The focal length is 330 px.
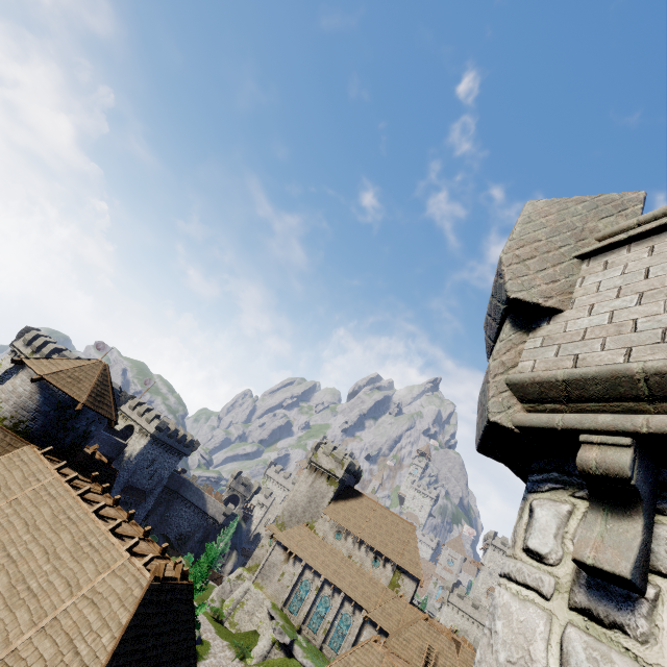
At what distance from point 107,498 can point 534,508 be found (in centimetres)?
2066

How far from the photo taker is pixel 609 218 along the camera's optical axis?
395cm

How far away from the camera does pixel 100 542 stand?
42.7 ft

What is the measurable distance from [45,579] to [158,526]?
2420 inches

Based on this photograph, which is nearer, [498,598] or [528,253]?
[498,598]

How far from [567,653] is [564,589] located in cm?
35

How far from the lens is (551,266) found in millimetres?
3693

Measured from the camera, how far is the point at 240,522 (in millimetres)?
68438

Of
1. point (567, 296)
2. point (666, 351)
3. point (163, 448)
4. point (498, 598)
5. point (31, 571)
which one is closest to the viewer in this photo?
point (666, 351)

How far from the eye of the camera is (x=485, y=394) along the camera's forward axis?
11.3 ft

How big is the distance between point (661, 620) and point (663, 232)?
10.00 feet

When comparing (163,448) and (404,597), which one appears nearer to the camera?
(404,597)

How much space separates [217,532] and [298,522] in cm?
2492

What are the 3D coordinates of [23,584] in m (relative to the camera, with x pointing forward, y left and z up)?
(11.52, 10.71, -8.65)

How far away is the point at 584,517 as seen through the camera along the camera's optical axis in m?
2.47

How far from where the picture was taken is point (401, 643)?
93.4ft

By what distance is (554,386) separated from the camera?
2.83 metres

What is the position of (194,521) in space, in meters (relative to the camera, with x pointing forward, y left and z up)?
(63.62, 26.54, -35.89)

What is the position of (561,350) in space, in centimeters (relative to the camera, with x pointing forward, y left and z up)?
(305, -208, -16)

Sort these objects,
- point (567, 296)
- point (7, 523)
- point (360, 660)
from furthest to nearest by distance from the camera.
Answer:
point (360, 660)
point (7, 523)
point (567, 296)

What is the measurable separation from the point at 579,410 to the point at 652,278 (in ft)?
4.29

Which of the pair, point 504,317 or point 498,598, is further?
point 504,317

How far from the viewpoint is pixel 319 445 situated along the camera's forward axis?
54781 millimetres
